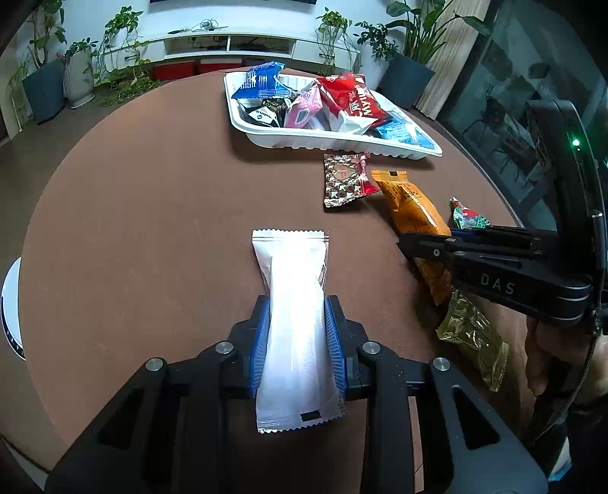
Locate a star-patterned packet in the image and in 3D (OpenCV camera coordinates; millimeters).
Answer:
(342, 182), at (46, -61, 231)

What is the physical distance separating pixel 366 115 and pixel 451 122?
3.150m

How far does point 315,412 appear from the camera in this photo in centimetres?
8.6

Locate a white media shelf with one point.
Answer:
[228,43]

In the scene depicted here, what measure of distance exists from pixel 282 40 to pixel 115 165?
232.2 cm

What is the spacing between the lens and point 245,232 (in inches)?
7.09

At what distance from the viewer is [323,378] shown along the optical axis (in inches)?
3.71

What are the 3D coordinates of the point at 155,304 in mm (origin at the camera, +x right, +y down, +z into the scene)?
(-93, 41, 130)

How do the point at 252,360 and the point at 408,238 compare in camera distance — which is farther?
the point at 408,238

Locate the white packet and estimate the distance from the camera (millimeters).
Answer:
(294, 304), 118 millimeters

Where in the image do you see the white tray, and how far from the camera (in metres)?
[304, 138], 0.238 metres

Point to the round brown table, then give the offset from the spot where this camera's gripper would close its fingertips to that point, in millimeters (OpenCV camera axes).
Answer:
[152, 190], offset (-131, -81, 50)

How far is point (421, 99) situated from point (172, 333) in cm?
327.4

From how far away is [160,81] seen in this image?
5.193 ft

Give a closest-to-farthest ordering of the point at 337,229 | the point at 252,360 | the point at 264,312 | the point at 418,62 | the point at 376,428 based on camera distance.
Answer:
1. the point at 376,428
2. the point at 252,360
3. the point at 264,312
4. the point at 337,229
5. the point at 418,62

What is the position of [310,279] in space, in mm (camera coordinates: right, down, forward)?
(7, 21, 130)

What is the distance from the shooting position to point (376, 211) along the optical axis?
231mm

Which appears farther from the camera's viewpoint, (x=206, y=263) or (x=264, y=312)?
(x=206, y=263)

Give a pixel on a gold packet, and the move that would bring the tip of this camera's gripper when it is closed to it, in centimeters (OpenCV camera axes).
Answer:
(470, 334), offset (13.1, 3.5, 0.1)

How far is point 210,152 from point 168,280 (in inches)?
5.93

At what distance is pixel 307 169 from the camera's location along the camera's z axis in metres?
0.244

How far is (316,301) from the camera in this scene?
0.120 metres

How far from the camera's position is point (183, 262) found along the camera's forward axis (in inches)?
6.01
